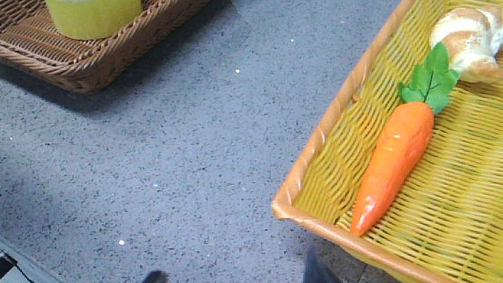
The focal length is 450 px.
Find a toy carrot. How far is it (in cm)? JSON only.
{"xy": [392, 164], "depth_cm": 35.7}
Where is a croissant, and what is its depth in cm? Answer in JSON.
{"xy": [475, 33], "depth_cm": 42.2}
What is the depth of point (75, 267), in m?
0.355
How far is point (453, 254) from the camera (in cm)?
33.6
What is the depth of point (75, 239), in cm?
37.2
